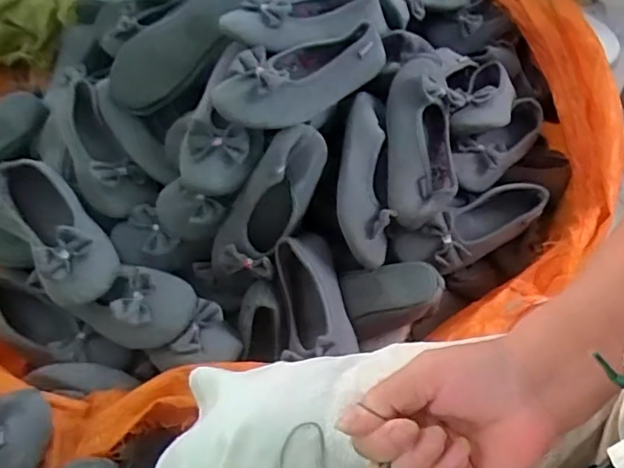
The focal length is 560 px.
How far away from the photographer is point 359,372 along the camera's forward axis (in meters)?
0.398

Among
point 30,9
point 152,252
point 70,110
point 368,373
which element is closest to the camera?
point 368,373

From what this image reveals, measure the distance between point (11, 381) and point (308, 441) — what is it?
0.466m

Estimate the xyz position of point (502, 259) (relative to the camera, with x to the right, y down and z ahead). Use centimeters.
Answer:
(27.8, 3.8, 78.5)

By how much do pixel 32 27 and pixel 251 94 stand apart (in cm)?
82.7

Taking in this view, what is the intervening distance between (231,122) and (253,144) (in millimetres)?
53

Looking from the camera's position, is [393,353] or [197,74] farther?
[197,74]

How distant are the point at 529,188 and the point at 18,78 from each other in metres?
1.126

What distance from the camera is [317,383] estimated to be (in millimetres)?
391

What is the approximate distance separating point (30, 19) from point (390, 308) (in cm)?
105.7

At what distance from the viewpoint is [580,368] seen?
297 millimetres

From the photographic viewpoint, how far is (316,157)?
0.703 m

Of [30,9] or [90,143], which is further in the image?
[30,9]

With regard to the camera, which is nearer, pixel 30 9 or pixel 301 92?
pixel 301 92

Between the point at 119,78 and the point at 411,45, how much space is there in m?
0.430

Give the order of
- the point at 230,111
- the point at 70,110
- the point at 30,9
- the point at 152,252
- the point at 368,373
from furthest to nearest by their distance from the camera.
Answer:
1. the point at 30,9
2. the point at 70,110
3. the point at 152,252
4. the point at 230,111
5. the point at 368,373

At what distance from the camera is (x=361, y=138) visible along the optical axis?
0.729 m

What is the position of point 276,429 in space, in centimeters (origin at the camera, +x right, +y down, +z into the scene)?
(-2.2, 12.7, 36.8)

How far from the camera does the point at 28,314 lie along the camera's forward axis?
0.808m

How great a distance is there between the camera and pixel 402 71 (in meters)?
0.771

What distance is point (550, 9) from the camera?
0.896m

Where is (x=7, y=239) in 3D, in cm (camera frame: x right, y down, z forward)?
(-45.5, 0.9, 89.7)

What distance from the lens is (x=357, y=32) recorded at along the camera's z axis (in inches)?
29.92
